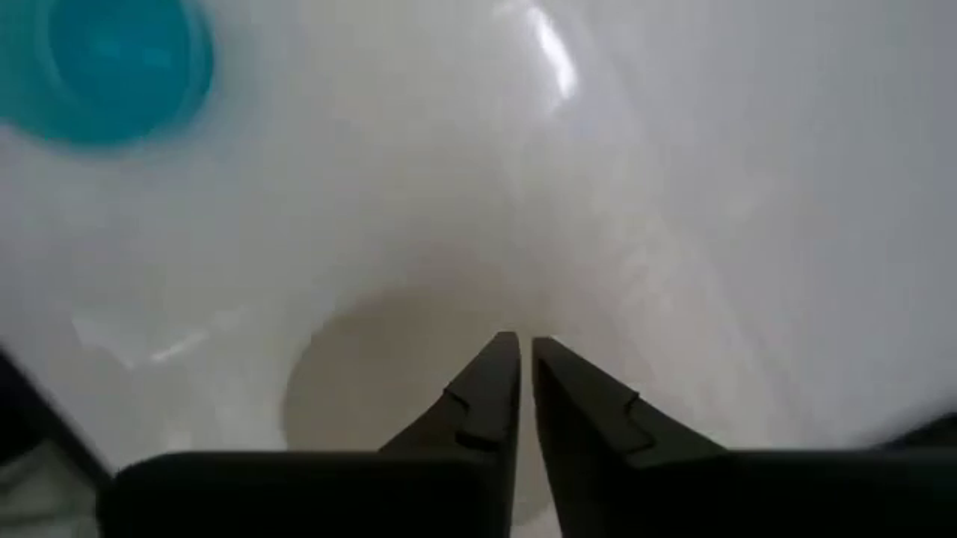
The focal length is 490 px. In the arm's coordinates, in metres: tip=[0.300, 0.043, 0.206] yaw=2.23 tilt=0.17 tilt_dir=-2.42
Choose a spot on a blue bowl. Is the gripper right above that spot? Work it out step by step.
Blue bowl: pixel (105, 59)
Where the gripper would land: (498, 242)
Offset right in the picture ≈ -0.218 m
Offset up in the picture ≈ 0.103 m
Picture right, in the arm's axes = (cos(yaw), sin(yaw)) = (cos(2.23), sin(2.23)) = (-0.612, 0.790)
Picture up, in the arm's axes = (-sin(yaw), cos(yaw)) = (-0.790, -0.612)
Move = offset right × picture right + offset up × picture up = -0.218 × (-0.612, 0.790) + 0.103 × (-0.790, -0.612) = (0.052, -0.235) m
Target = tip + move = (0.300, 0.043) + (0.052, -0.235) = (0.352, -0.192) m
Length of the move = √(0.052² + (-0.235)²) = 0.241 m
Lined up (within 0.02 m)? 0.241 ≥ 0.02, so no
